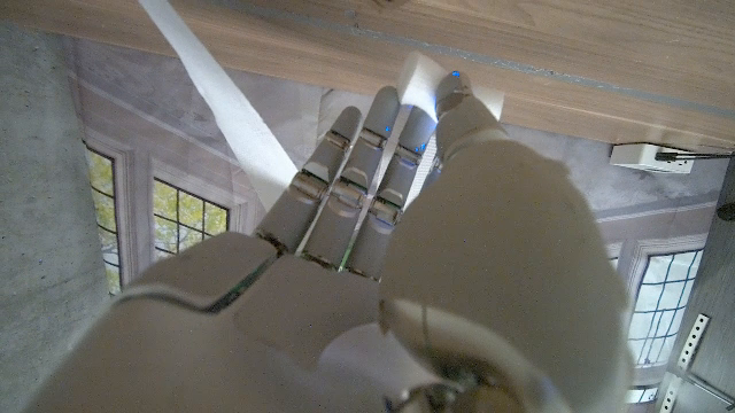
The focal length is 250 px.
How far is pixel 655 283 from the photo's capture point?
27.67 inches

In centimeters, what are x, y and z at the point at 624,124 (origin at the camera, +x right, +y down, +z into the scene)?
(47.2, -15.7, 47.8)

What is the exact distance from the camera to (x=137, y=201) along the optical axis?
558mm

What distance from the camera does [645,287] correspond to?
70.4 cm

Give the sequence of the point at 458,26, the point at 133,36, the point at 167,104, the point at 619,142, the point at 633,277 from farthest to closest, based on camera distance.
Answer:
1. the point at 633,277
2. the point at 619,142
3. the point at 167,104
4. the point at 133,36
5. the point at 458,26

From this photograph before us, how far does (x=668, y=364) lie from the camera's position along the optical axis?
0.75 m

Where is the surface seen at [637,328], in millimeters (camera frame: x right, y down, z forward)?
(752, 298, 723)

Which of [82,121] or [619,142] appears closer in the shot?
[82,121]

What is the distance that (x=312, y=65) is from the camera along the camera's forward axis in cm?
43.5

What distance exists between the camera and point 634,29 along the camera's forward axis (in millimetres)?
223

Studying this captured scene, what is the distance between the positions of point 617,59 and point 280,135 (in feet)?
1.76

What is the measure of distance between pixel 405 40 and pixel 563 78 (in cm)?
21.5

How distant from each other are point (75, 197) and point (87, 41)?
363 millimetres

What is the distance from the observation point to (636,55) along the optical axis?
262 mm

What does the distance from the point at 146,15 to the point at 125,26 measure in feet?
0.29

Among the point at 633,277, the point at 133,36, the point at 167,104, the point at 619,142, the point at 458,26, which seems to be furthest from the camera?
the point at 633,277

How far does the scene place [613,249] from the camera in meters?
0.69

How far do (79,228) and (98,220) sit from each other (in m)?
0.17

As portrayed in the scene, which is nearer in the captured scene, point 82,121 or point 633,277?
point 82,121

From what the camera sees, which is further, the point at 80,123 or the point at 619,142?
the point at 619,142

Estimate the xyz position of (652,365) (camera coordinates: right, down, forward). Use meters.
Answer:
(0.823, 0.408, 0.750)

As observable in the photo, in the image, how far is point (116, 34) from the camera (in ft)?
1.43

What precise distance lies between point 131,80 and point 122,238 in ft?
1.03
